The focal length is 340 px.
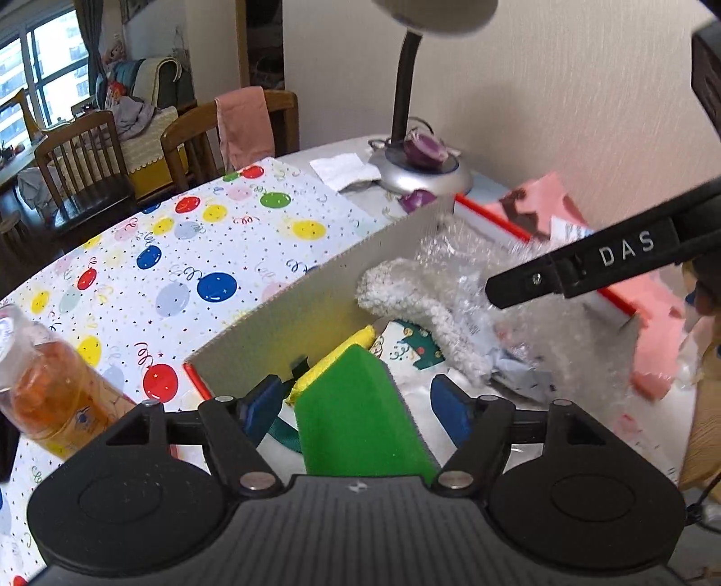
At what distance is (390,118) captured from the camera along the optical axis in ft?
2.395

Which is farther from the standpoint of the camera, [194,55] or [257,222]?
[194,55]

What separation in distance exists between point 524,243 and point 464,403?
0.225 metres

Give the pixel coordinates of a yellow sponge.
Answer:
(347, 346)

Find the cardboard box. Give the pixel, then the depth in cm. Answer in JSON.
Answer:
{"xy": [289, 325], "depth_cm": 23.9}

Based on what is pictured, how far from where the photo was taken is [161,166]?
1.532m

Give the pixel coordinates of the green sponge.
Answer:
(361, 424)

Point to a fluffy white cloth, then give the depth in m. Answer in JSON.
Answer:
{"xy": [415, 298], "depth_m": 0.250}

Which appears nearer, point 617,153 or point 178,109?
point 617,153

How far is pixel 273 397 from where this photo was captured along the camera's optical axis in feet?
0.409

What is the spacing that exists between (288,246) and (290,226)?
4.2 cm

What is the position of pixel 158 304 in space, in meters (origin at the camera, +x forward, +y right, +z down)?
(0.346, -0.233, 0.006)

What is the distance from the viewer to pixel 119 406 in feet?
0.552

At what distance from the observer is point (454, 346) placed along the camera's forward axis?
0.224 meters

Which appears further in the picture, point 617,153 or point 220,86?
point 220,86

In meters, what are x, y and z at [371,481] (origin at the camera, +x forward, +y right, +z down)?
(0.060, 0.003, 0.036)

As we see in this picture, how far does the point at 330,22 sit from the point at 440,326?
2.870 feet

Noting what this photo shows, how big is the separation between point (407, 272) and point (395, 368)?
75mm

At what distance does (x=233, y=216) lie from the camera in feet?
1.510

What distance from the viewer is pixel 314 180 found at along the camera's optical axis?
51.0 cm

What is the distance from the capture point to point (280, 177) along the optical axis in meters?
0.532
